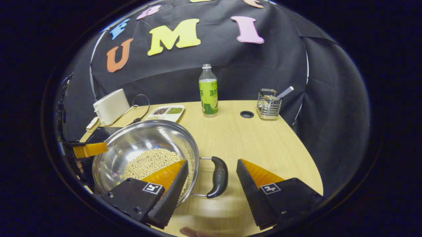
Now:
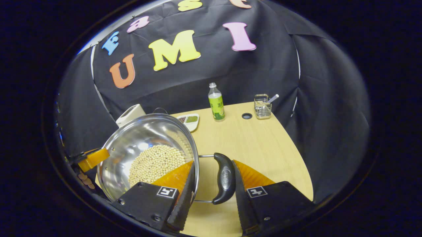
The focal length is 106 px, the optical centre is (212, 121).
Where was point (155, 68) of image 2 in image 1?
[149, 53]
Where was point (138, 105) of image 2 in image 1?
[121, 90]
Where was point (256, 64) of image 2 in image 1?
[262, 60]
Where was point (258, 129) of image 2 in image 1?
[261, 131]
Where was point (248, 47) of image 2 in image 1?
[255, 40]
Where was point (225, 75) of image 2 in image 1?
[225, 66]
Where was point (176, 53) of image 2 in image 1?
[175, 39]
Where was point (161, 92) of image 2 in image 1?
[150, 79]
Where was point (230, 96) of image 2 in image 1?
[228, 91]
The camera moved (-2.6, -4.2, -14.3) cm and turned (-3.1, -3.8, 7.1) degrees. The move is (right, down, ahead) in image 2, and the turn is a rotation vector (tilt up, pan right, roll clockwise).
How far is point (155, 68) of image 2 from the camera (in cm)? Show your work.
In image 1: (149, 53)
Lens distortion: too large to triangulate
Depth by eye: about 61.3 cm
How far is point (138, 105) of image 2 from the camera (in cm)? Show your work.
In image 1: (121, 90)
Lens distortion: too large to triangulate
Depth by eye: about 61.2 cm
